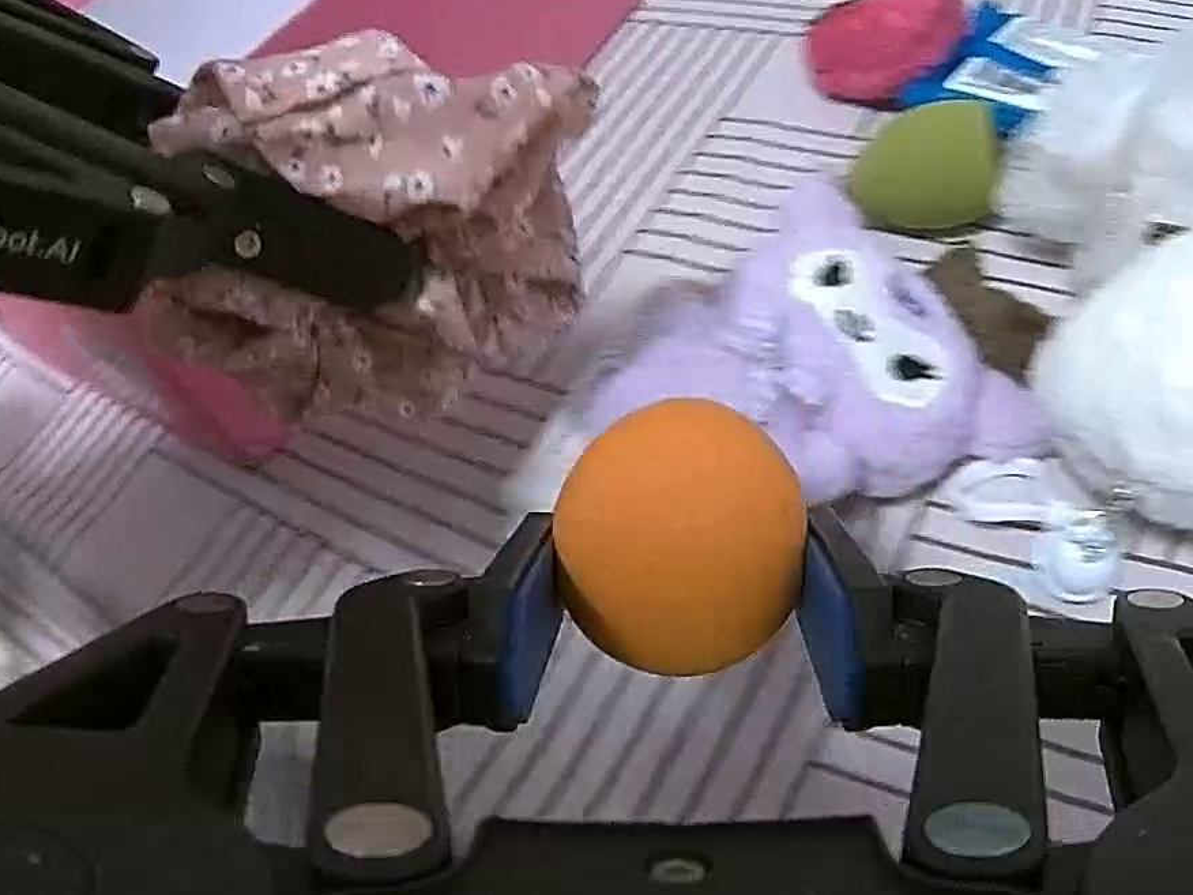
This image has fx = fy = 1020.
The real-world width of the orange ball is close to 3.3 cm.
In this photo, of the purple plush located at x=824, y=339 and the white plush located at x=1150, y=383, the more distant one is the purple plush.
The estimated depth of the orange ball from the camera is 12.7 cm.
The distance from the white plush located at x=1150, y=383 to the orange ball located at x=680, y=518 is 12.1 cm.
